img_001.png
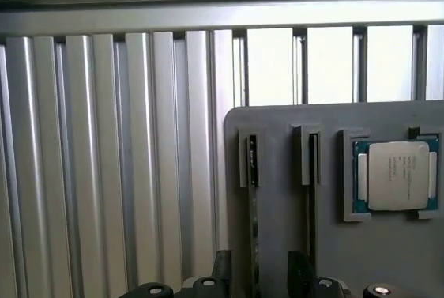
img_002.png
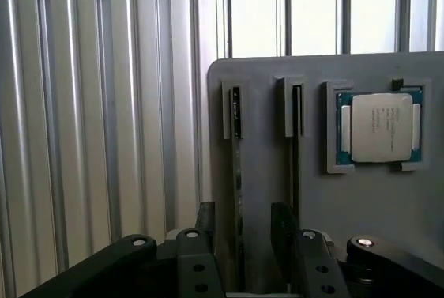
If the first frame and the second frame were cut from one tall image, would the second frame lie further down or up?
down

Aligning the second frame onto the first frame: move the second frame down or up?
down

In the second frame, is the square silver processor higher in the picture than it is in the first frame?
yes

